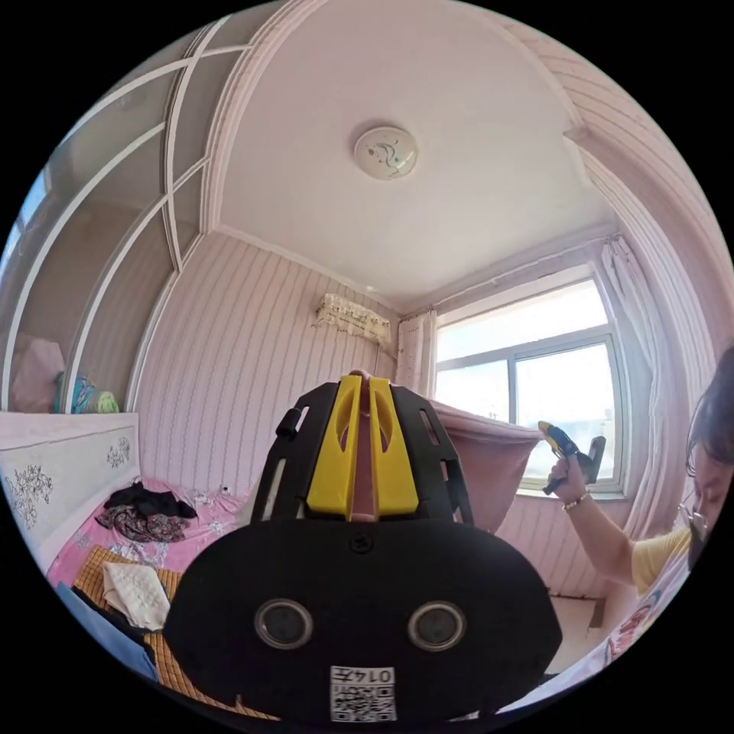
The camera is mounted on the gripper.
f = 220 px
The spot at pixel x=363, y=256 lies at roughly 237 cm from the camera.
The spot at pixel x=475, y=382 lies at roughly 234 cm from the camera.
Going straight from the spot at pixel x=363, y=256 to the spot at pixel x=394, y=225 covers 60 cm.
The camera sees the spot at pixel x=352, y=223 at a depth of 190 cm.
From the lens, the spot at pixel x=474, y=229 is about 178 cm away.
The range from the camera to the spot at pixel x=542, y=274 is 182 cm.
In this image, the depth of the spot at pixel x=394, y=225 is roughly 188 cm.
